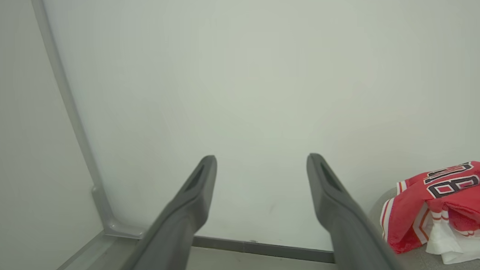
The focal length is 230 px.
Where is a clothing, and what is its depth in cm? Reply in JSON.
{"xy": [477, 199], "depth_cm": 25.2}
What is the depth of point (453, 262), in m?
0.278
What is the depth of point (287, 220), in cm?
65.1
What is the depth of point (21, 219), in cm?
55.1
